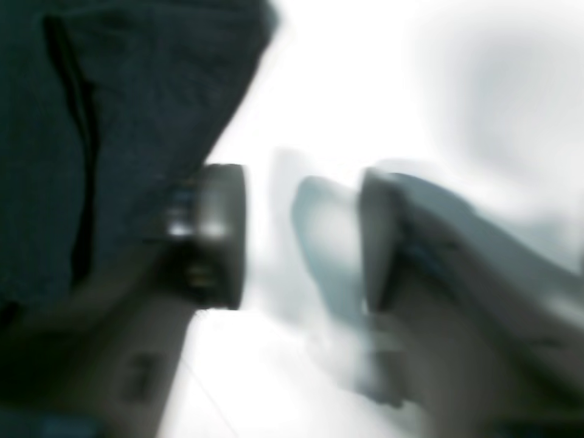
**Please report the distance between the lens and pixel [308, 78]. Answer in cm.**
Approx. 13.6 centimetres

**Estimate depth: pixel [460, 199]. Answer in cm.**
Approx. 11.4 centimetres

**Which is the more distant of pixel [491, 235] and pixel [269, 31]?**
Pixel [269, 31]

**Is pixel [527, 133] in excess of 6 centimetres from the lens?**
Yes

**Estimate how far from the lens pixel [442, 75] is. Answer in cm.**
Approx. 11.3 centimetres

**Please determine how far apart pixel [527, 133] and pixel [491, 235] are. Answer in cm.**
Approx. 3.4 centimetres

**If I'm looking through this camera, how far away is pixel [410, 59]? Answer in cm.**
Approx. 11.7 centimetres

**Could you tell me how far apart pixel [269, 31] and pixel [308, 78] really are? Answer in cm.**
Approx. 2.8 centimetres

